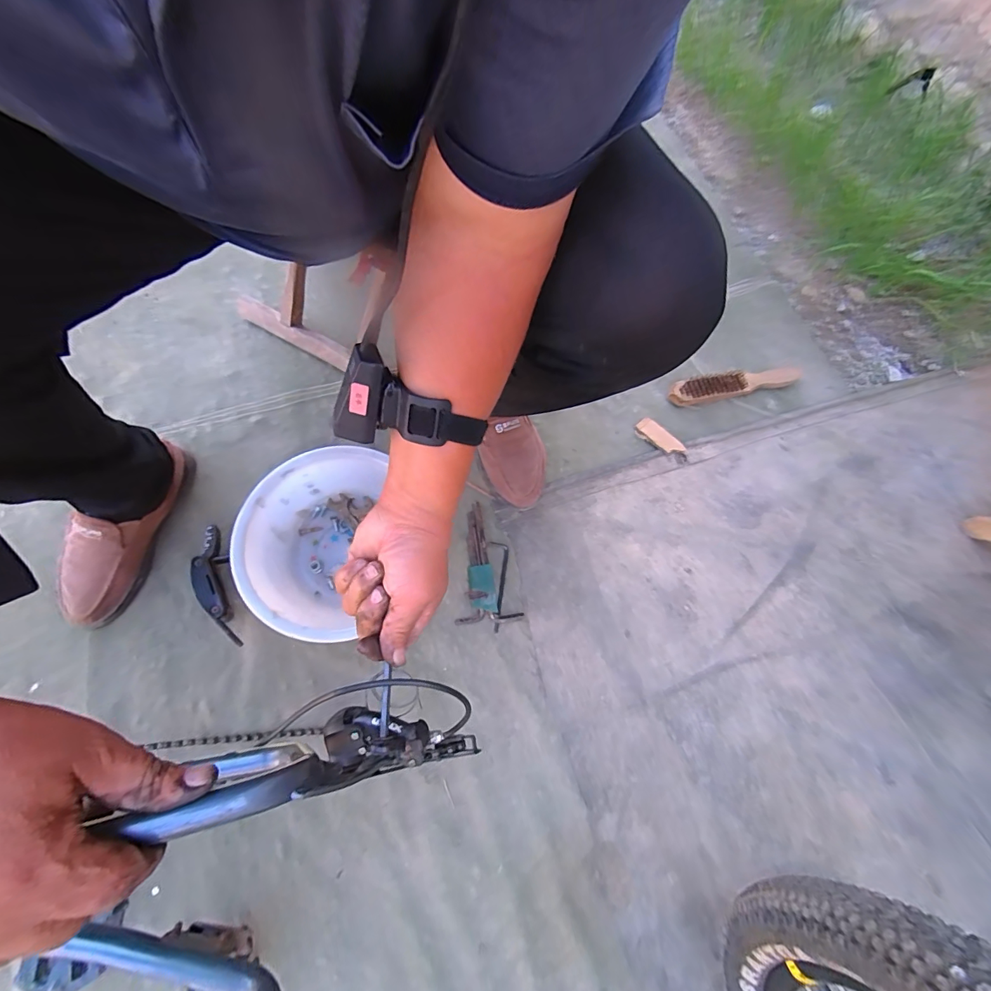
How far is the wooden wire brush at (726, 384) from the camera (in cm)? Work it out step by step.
Opposite edges: (667, 396), (799, 370)
Actual size across the line of sight: about 23.8 cm
Size in the image = sqrt((799 - 667)^2 + (396 - 370)^2) = 135 px
Focal length: about 440 px
Distance from the camera = focal length * actual size / size in the image = 440 * 23.8 / 135 = 77.6 cm
